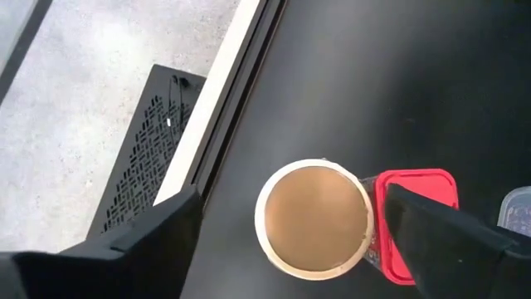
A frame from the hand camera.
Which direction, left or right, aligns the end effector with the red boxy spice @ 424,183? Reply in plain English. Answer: Pretty sure it's right.
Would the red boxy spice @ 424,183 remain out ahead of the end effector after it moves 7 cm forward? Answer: no
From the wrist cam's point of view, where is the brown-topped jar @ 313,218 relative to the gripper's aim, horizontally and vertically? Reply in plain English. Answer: About 1.0 cm right and 1.1 cm down.
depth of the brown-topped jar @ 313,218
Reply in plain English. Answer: 11.7 cm, roughly.
